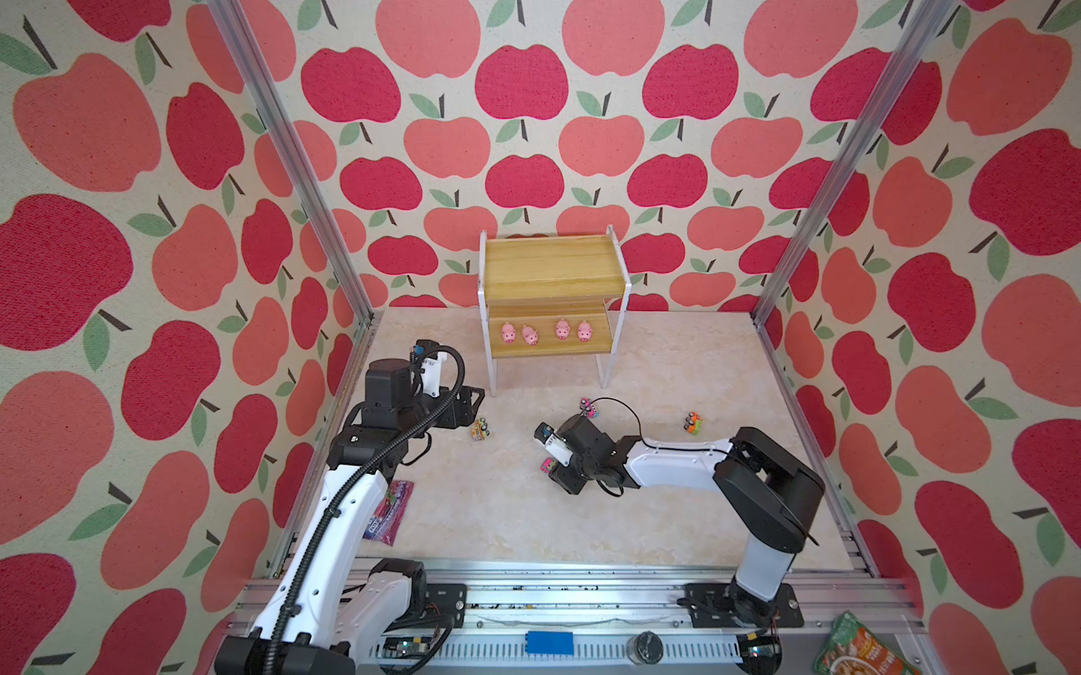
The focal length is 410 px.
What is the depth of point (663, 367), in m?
1.114
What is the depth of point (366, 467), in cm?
49.5
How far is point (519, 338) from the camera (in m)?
0.954
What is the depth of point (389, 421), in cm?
56.5
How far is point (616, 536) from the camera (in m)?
0.836
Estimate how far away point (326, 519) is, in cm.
45.2
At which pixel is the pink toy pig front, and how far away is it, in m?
(584, 330), 0.950 m
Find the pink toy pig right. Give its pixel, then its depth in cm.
(508, 333), 94.3 cm
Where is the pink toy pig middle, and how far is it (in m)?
(530, 336), 0.936 m
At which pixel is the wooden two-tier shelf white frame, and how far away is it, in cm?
(541, 296), 80.2 cm
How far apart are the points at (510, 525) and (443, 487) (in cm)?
17.0
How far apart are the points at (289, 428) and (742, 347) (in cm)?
116.1
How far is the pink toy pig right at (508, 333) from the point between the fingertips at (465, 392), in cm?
22.0
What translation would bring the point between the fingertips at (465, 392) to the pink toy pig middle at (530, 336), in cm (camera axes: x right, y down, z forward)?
11.8, -11.2, 16.5
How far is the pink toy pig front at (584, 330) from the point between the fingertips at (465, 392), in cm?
32.7
